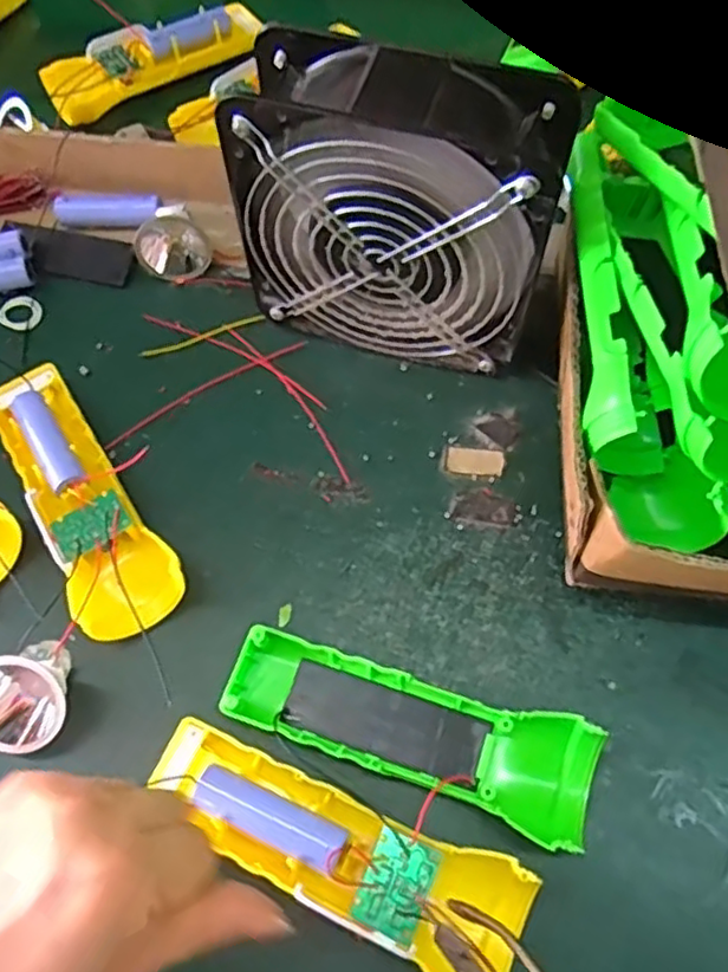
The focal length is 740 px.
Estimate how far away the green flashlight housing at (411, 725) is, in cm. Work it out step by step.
Edges: (240, 648), (589, 793)
Physical span ≈ 16.7 cm
Span in the image = √((589 − 240)² + (793 − 648)²) = 378 px
Distance from the camera = focal length × physical span ÷ span in the image = 740 × 16.7 ÷ 378 = 32.7 cm
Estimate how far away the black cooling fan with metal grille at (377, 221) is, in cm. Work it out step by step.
Edges: (216, 120), (564, 187)
Physical span ≈ 17.7 cm
Span in the image = √((564 − 216)² + (187 − 120)²) = 354 px
Distance from the camera = focal length × physical span ÷ span in the image = 740 × 17.7 ÷ 354 = 37.0 cm
